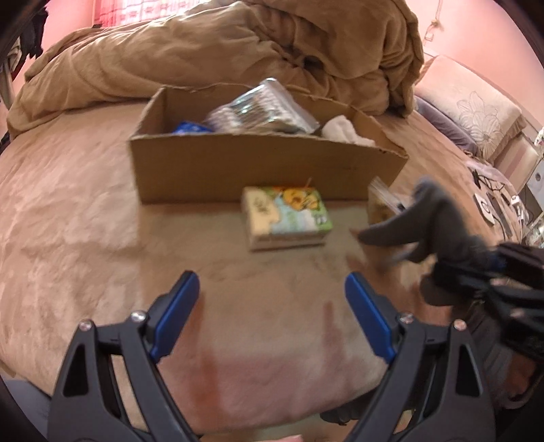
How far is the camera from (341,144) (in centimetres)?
14.5

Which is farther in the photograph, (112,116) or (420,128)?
(420,128)

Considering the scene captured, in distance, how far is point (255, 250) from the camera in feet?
0.52

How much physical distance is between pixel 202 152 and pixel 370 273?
16.7cm

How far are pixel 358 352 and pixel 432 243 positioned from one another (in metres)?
0.10

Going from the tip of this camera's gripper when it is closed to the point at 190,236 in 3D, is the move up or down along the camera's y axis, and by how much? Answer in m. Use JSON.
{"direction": "up", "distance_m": 0.022}

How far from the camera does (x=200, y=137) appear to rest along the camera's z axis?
11.7cm

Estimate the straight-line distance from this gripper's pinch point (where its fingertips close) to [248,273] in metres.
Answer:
0.02

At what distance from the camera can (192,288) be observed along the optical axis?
10.7 cm

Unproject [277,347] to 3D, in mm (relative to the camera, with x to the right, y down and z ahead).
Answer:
(5, 86, 121)

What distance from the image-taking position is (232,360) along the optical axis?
4.37 inches

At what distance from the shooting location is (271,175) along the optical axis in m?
0.16

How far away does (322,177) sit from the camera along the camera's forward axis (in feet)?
0.57

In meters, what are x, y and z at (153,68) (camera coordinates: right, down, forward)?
(-0.215, -0.278, 0.262)

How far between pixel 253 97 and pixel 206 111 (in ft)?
0.20

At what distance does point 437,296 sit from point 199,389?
0.547 feet

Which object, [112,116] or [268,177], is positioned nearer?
[268,177]

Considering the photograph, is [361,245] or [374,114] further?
[374,114]

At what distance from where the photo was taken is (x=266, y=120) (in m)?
0.18

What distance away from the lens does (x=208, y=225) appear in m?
0.16

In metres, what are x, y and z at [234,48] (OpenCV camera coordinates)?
(-0.063, -0.302, 0.271)

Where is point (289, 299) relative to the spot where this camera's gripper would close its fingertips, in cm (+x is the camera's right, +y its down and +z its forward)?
(1.4, 2.2, 1.1)

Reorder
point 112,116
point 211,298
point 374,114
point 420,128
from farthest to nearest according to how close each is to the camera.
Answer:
1. point 420,128
2. point 374,114
3. point 112,116
4. point 211,298

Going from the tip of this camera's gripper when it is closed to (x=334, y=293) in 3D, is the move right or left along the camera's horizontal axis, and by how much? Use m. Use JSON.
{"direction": "right", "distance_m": 0.050}

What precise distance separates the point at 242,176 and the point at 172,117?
0.13 metres

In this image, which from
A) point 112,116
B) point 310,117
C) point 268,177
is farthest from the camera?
point 112,116
